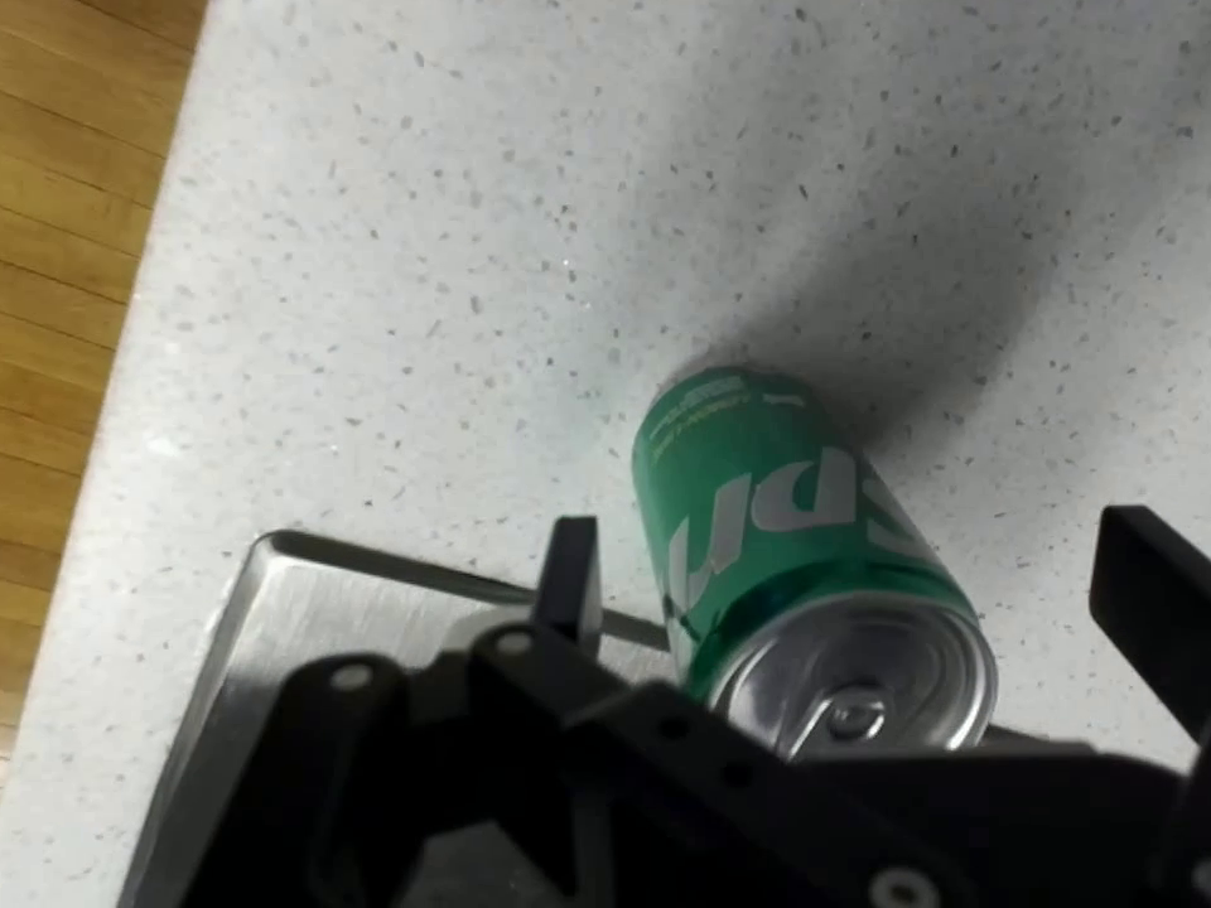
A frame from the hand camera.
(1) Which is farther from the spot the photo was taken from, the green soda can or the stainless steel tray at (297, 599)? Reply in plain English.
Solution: The stainless steel tray, I'd say.
